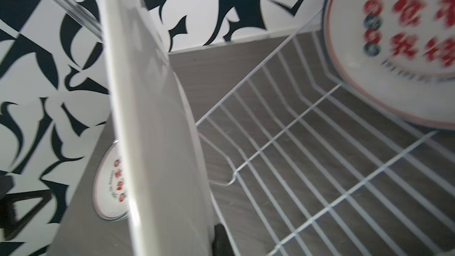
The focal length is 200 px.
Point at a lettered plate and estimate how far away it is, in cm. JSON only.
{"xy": [109, 189], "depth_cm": 48.5}
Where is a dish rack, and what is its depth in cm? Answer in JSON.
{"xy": [342, 189], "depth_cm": 26.3}
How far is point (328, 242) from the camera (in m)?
0.250
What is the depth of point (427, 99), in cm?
21.7
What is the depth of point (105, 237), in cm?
47.4
